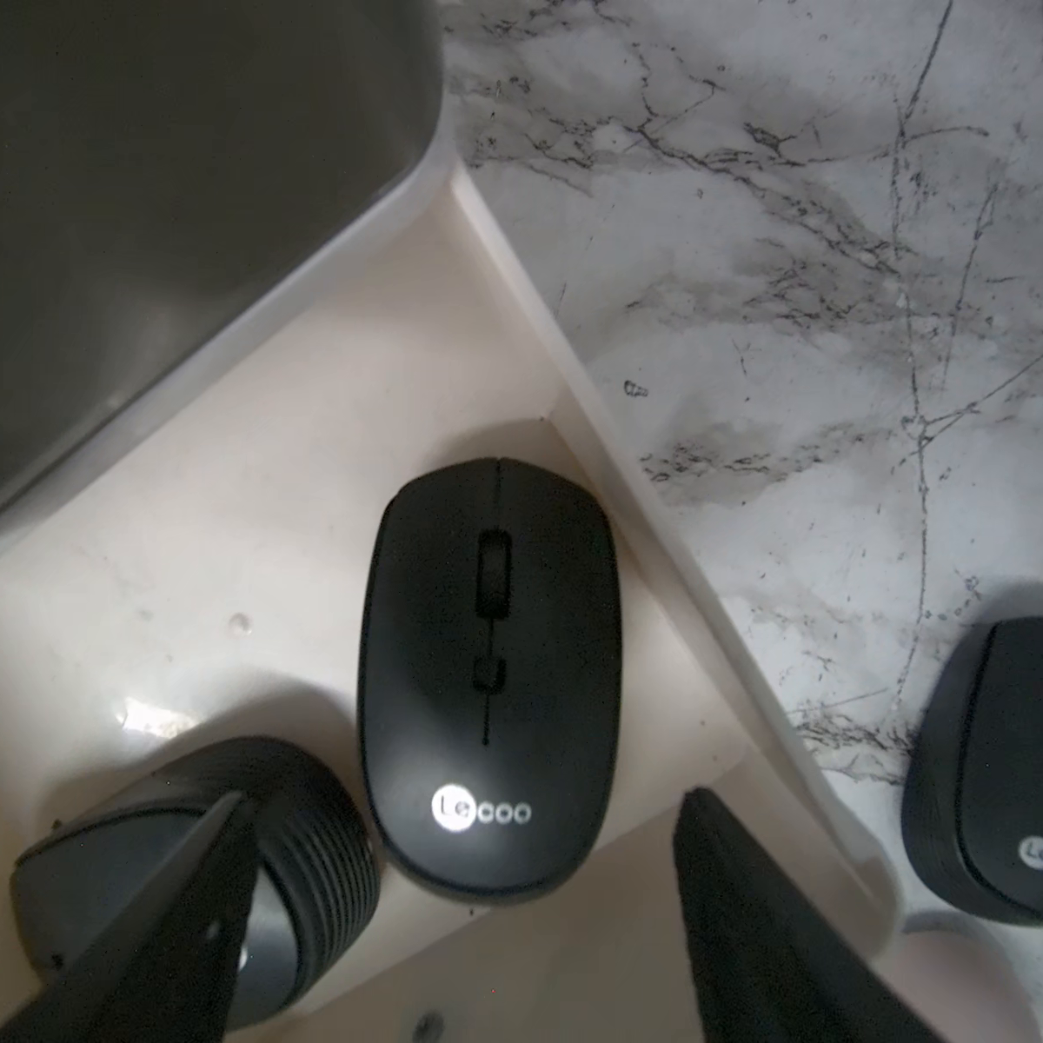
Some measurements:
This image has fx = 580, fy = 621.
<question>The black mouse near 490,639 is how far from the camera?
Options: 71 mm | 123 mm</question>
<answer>123 mm</answer>
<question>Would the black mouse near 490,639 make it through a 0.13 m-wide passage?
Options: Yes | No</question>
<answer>Yes</answer>
